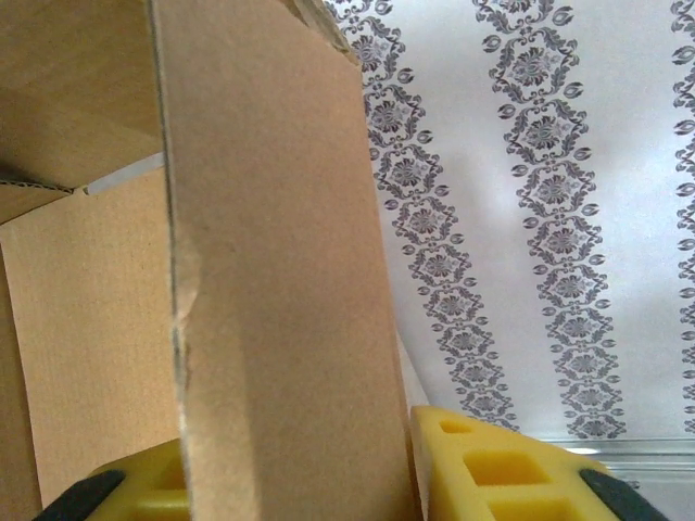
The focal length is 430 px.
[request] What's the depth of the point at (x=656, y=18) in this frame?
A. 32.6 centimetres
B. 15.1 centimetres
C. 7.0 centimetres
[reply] A. 32.6 centimetres
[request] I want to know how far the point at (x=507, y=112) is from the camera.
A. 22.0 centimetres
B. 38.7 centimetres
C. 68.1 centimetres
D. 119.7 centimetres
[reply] B. 38.7 centimetres
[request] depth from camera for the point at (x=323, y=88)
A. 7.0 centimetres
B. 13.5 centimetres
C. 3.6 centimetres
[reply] A. 7.0 centimetres
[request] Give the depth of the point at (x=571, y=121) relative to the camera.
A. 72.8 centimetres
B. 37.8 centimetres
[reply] B. 37.8 centimetres
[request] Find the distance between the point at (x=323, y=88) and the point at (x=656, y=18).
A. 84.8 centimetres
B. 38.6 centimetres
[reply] B. 38.6 centimetres
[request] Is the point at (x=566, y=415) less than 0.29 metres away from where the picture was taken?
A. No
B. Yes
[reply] A. No
